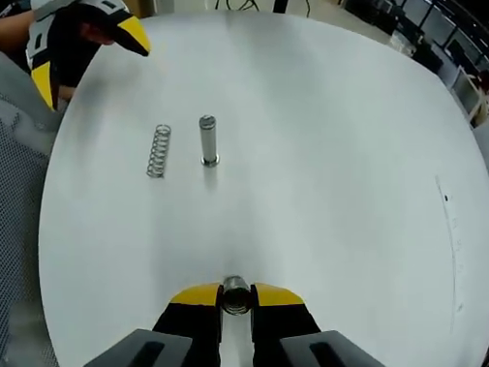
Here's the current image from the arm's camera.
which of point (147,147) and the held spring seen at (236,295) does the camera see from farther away Point (147,147) is further.
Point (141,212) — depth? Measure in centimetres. 15.9 cm.
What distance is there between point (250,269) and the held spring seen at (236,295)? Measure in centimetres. I get 4.2 cm.
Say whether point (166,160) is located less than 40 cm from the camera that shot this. yes
